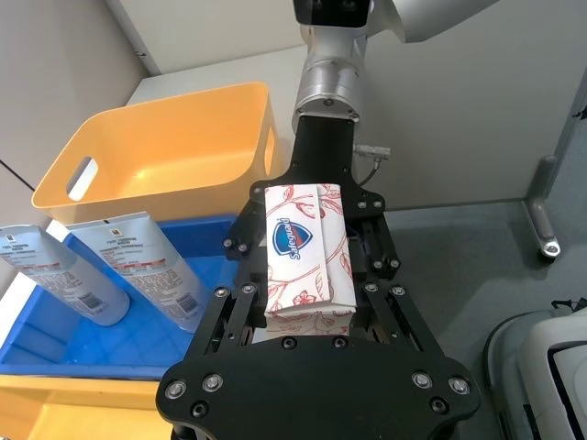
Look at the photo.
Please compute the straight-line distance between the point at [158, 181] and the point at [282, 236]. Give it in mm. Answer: about 569 mm
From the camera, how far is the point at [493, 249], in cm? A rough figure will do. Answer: about 128 cm
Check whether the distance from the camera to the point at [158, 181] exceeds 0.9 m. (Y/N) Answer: N
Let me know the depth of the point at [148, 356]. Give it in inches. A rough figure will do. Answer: about 18 in
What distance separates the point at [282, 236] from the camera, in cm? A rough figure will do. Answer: about 16 cm
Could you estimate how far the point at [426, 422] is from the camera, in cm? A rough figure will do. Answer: about 9 cm
